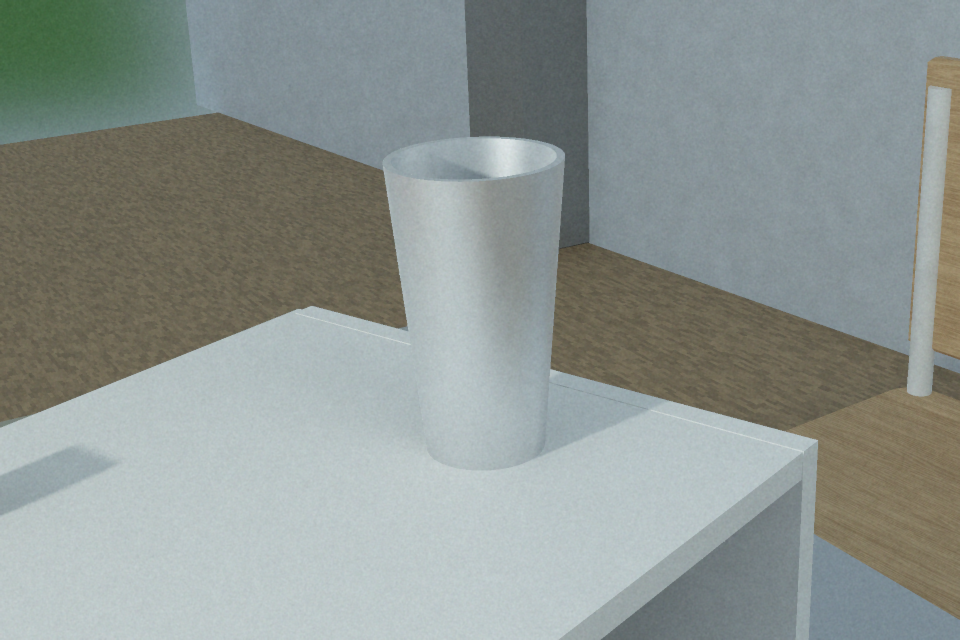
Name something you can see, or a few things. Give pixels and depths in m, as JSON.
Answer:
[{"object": "cup", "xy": [479, 290], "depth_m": 0.505}]

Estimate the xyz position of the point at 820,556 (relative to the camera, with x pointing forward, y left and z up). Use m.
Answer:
(0.792, -0.189, -0.131)

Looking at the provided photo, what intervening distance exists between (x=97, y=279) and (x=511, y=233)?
130.66 inches

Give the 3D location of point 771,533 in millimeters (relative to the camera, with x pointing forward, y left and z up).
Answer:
(562, -115, -84)

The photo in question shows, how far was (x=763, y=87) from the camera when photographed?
3140 millimetres

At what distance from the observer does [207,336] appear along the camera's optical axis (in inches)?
127.78

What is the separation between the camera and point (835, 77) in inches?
116.75

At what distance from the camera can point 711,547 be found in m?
0.497

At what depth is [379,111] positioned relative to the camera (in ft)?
14.869

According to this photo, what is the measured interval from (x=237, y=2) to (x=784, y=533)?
489.3 centimetres

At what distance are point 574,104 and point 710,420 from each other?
312.8 cm

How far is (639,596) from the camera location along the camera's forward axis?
18.25 inches

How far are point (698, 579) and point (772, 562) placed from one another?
3.9 cm

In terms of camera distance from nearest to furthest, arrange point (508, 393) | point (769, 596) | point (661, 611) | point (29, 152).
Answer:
point (508, 393) < point (769, 596) < point (661, 611) < point (29, 152)

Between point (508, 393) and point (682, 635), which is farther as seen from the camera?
point (682, 635)

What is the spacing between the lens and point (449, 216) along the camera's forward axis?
495 mm

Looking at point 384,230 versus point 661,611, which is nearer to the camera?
point 661,611

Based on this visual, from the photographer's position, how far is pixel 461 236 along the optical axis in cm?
49.7
